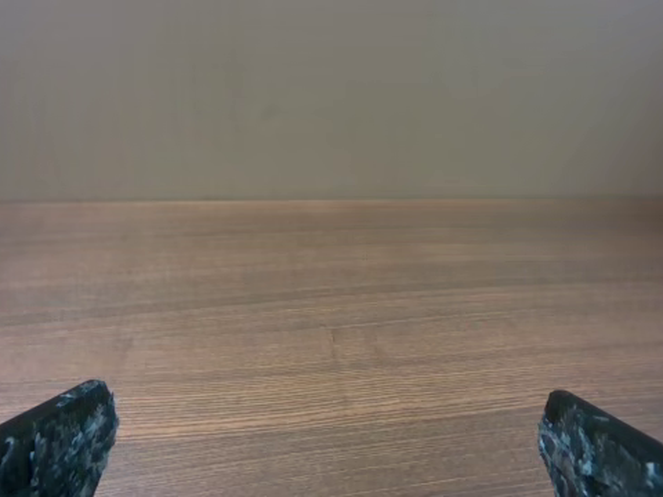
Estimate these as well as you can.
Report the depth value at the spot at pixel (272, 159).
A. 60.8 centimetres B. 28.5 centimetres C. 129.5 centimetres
A

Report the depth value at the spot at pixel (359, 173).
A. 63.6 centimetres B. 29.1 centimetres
A

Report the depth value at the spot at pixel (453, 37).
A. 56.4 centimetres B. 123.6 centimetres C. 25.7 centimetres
A

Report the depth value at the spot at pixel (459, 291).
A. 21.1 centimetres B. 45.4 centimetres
B

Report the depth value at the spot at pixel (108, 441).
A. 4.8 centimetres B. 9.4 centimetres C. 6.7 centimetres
B

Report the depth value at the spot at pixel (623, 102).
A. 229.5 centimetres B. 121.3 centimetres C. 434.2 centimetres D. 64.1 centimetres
D

